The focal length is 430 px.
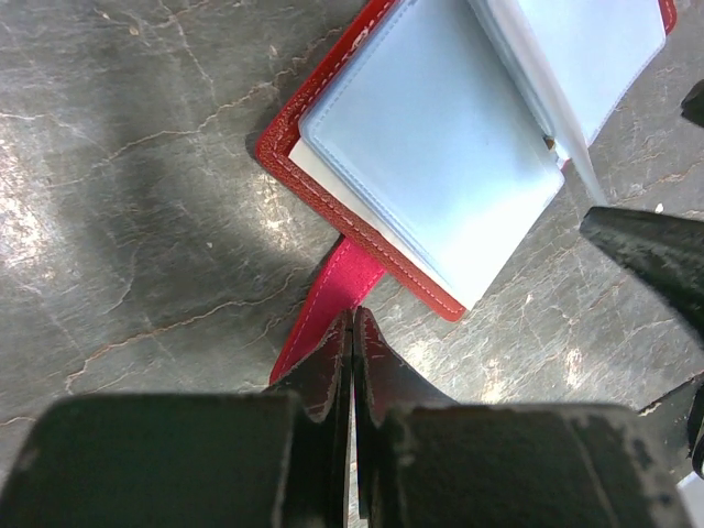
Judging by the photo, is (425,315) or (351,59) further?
(425,315)

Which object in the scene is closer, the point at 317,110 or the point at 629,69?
the point at 317,110

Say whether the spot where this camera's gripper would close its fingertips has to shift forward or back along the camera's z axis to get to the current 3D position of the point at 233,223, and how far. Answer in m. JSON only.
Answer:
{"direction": "back", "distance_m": 0.026}

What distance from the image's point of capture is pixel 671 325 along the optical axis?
280 mm

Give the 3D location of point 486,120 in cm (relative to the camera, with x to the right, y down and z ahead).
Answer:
(4.3, -4.9, 14.4)

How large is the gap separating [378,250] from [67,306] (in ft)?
0.293

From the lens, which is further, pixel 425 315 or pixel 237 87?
pixel 425 315

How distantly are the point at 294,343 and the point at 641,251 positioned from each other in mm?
104

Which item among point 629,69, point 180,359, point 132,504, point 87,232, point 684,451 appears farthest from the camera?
point 684,451

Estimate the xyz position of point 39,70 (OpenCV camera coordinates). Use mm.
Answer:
(-69, -42, 93)

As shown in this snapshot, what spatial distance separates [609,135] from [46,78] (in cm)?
20.5

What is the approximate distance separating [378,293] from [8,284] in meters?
0.106

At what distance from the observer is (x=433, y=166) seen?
13.9 cm

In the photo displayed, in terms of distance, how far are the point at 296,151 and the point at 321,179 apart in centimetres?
1.1

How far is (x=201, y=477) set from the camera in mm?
31

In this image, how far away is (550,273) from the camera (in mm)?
200

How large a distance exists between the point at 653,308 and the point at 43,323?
302mm

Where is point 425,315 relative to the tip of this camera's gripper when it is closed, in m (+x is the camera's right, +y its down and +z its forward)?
(0.028, 0.000, 0.021)

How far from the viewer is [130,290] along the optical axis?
0.115 meters

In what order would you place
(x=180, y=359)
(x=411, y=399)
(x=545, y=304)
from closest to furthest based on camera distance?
(x=411, y=399), (x=180, y=359), (x=545, y=304)

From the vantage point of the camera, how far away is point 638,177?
21.1cm

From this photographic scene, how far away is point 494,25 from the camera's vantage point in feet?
0.434

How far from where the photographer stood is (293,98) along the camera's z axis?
11.8cm

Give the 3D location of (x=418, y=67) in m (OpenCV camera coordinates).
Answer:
(0.018, -0.058, 0.127)

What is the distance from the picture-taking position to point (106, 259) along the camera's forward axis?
110 mm

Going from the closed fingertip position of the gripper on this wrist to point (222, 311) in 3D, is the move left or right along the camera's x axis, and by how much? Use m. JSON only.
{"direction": "left", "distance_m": 0.039}

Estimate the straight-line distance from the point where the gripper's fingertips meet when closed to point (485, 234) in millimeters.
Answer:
58
